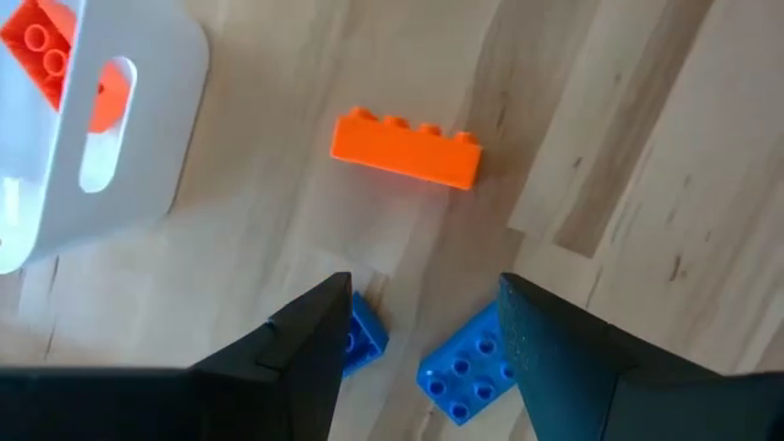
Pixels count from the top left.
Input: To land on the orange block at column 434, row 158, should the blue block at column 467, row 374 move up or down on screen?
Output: Up
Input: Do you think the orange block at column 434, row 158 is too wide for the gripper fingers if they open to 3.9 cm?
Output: No
